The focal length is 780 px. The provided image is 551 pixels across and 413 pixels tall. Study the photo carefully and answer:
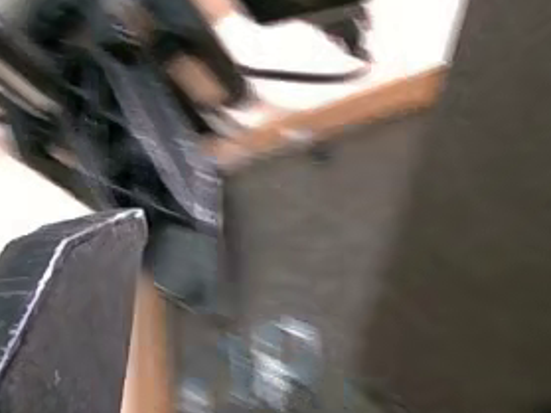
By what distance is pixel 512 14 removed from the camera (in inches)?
4.73

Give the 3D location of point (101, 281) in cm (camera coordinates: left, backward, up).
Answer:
(2.0, -9.0, -0.9)

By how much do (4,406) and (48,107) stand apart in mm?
145

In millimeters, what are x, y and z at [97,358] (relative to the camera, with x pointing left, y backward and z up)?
(19, -86, -17)

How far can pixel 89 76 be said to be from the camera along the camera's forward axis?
19.3 cm

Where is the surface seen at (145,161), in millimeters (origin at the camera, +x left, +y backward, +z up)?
(29, -176, 10)

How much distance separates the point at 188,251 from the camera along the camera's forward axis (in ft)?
0.557

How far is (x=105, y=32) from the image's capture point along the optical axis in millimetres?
196

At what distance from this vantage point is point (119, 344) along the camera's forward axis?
3.76 inches

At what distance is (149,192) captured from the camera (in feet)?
0.571

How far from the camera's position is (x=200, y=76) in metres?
0.214

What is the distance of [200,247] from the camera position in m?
0.170

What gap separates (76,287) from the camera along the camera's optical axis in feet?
0.267
